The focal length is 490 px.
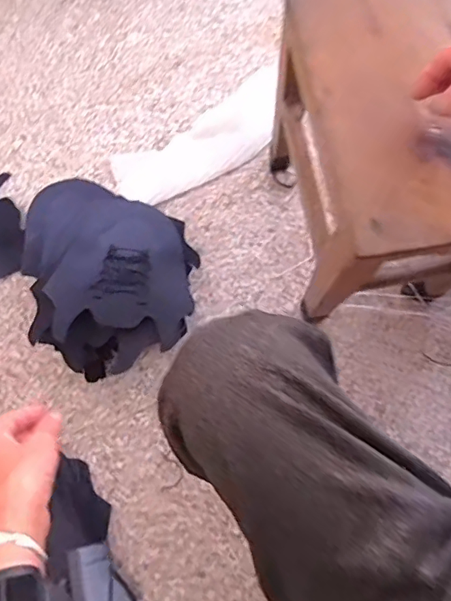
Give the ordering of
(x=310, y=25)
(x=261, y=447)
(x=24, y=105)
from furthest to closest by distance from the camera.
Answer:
(x=24, y=105) → (x=310, y=25) → (x=261, y=447)

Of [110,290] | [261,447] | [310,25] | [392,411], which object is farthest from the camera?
[392,411]

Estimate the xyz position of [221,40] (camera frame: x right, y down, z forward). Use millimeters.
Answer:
(-7, -543, 930)

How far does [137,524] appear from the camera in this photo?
783 mm

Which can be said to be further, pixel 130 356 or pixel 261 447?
pixel 130 356

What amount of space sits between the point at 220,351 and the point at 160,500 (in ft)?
1.630

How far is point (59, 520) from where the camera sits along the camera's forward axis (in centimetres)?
69.2

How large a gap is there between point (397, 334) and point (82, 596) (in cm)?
59.3

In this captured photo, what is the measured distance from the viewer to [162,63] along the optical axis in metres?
0.925

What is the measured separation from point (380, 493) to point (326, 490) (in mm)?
41

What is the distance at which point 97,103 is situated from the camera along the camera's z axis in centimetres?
90.9

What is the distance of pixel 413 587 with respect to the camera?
0.364 metres

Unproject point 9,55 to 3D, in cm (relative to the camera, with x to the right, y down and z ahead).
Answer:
(-45.0, -51.1, 93.6)

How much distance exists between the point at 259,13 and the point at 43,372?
80.7 cm

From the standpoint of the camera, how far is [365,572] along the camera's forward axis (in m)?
0.362

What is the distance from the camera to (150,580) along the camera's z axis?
0.766 metres

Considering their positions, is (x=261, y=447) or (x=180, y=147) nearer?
(x=261, y=447)

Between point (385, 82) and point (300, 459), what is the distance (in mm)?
358

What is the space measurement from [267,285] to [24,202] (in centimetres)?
46.2

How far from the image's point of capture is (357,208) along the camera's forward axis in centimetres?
42.7

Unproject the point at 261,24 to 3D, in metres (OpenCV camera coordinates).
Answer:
(0.076, -0.583, 0.934)

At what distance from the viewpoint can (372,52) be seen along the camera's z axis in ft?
1.541
